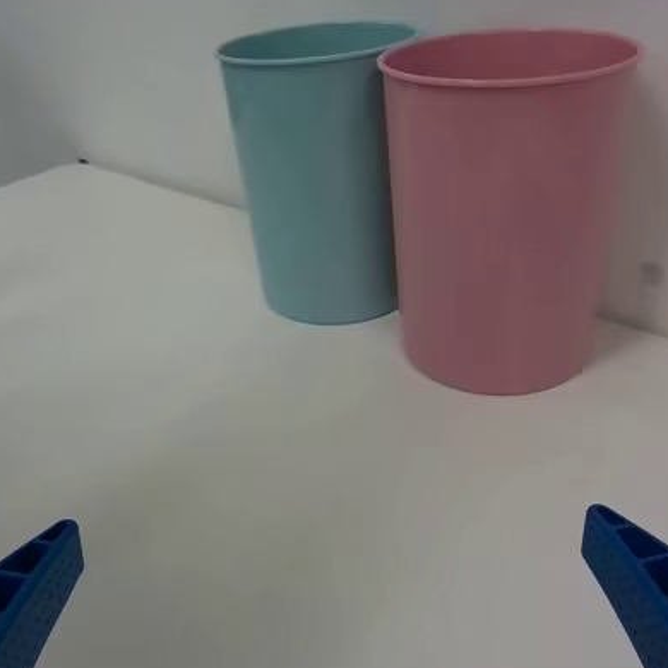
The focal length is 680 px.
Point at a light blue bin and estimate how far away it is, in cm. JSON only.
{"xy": [312, 175], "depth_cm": 51.3}
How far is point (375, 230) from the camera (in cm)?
54.5
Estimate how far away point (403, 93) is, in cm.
40.6
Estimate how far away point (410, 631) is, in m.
0.339
